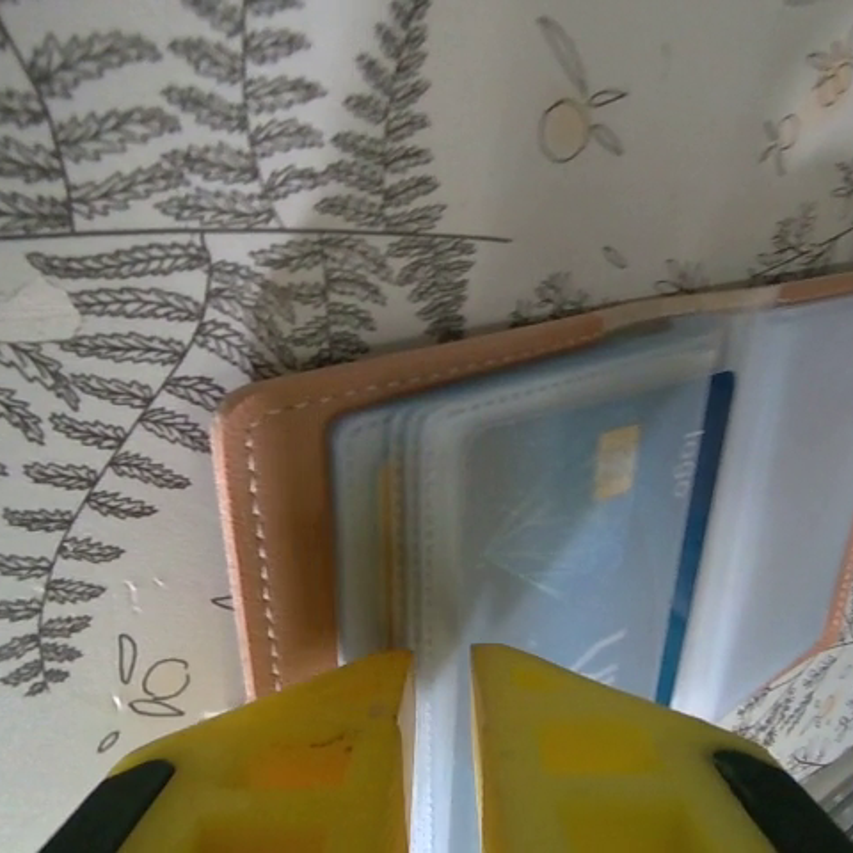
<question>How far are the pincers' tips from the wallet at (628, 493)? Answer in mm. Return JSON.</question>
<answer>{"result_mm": 39}</answer>
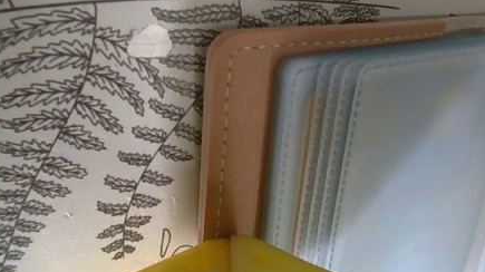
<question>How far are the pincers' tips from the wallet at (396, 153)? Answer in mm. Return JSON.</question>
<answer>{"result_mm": 45}</answer>
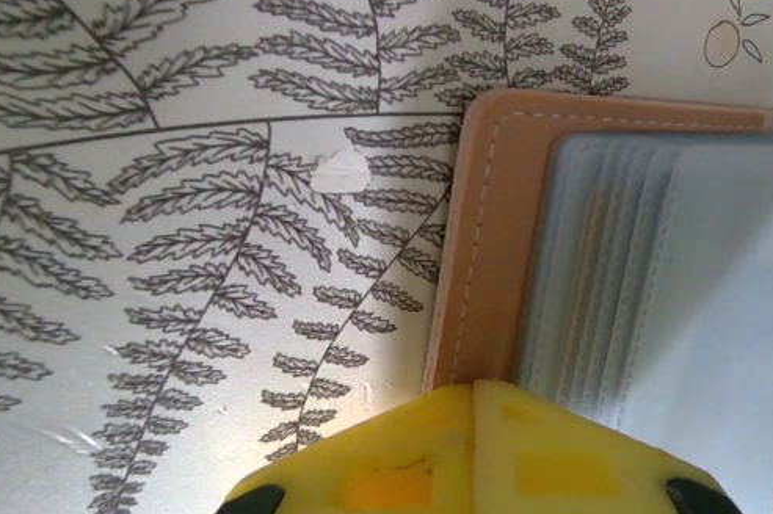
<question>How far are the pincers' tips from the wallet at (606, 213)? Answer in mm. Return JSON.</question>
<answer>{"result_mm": 37}</answer>
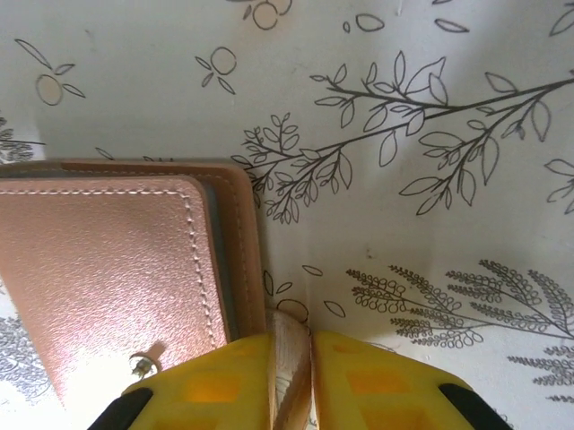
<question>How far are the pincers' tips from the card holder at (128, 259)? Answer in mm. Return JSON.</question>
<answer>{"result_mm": 48}</answer>
